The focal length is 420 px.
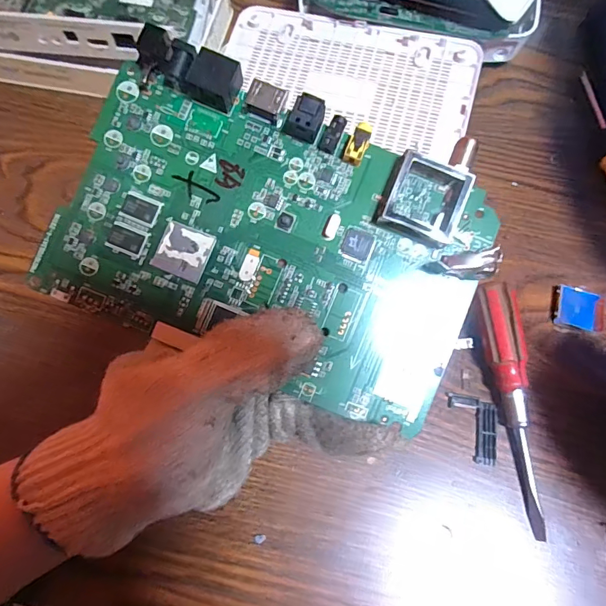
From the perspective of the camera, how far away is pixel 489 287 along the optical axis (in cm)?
25.4

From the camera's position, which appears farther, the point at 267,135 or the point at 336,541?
the point at 336,541

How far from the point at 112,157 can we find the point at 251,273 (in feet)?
0.233

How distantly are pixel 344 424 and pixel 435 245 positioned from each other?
0.079 metres

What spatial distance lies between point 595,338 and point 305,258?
21.3 centimetres

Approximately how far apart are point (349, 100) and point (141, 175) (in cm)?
17.8

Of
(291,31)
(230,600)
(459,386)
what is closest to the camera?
(230,600)

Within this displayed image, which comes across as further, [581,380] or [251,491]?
[581,380]

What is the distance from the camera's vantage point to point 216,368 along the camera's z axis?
145 mm

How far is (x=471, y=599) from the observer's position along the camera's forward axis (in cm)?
22.3

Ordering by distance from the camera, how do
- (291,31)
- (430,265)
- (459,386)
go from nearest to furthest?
(430,265) → (459,386) → (291,31)

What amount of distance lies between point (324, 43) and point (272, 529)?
0.320 m

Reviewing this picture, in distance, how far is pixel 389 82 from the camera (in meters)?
0.292

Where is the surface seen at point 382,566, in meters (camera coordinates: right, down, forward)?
(0.043, 0.140, 0.227)

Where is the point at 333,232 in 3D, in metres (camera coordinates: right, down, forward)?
(0.012, -0.028, 0.170)

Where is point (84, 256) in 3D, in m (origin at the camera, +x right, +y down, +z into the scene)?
(-0.085, -0.018, 0.165)

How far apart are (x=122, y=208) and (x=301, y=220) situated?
71 mm

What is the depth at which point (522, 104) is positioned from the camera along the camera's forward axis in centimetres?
33.0

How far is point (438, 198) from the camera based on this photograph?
0.171 m

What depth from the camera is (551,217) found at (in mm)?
301

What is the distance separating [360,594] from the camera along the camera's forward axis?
0.728 feet

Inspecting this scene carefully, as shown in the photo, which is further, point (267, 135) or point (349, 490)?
point (349, 490)

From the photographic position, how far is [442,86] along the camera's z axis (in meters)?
0.289
